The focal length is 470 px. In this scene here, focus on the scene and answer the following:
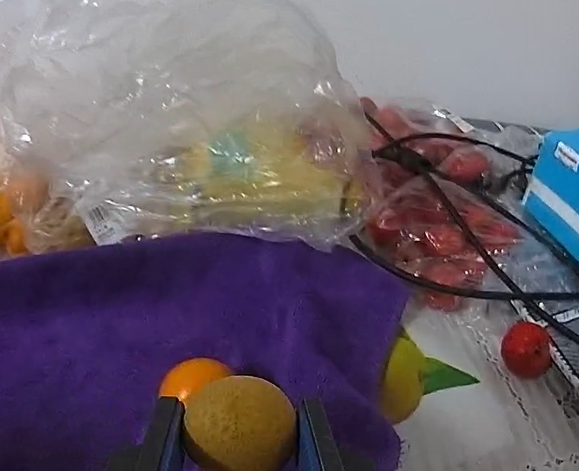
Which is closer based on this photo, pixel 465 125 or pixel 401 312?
pixel 401 312

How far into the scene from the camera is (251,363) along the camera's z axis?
20.7 cm

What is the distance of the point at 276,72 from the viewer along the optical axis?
0.614 feet

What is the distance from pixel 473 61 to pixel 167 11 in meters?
0.317

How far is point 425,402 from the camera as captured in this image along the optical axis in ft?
0.629

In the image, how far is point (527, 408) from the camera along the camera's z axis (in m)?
0.187

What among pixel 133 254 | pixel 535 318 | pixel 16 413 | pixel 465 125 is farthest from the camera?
pixel 465 125

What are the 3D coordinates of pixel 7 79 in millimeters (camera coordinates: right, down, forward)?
(-142, -86, 202)

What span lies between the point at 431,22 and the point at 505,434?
0.336 metres

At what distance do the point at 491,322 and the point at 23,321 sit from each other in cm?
26.1

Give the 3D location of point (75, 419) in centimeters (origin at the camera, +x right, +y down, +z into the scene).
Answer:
(-9.8, 8.3, 18.6)

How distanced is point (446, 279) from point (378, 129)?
139 mm

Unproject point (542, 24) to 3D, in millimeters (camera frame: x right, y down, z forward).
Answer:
(247, -209, 374)

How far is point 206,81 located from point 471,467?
7.81 inches

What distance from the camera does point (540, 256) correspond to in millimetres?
237

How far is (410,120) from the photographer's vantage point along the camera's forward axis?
0.338m

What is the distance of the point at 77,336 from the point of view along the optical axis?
0.757ft

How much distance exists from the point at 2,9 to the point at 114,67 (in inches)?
2.77

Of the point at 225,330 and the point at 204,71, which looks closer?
the point at 204,71

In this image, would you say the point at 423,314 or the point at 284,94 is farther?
the point at 423,314

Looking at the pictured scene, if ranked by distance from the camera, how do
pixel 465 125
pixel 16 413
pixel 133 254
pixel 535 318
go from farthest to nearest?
pixel 465 125 > pixel 133 254 > pixel 535 318 > pixel 16 413

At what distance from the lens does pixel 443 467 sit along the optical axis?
167mm

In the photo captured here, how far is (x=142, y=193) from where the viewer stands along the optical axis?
0.242 metres
